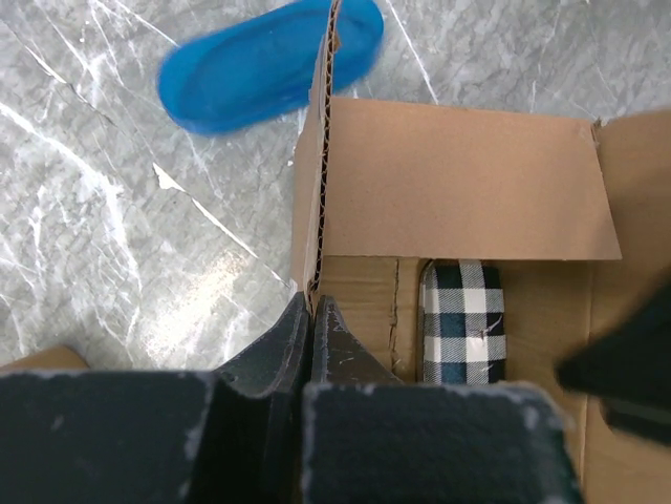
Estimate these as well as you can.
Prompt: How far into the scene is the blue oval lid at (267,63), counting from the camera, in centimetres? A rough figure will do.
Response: Maybe 30 centimetres.

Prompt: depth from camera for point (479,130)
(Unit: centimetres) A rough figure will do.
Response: Close to 21 centimetres.

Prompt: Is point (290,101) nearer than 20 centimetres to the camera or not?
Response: Nope.

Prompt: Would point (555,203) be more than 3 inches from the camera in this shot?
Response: Yep.

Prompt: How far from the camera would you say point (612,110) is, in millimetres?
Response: 341 millimetres from the camera.

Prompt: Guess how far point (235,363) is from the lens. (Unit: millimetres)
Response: Somewhere near 85 millimetres.

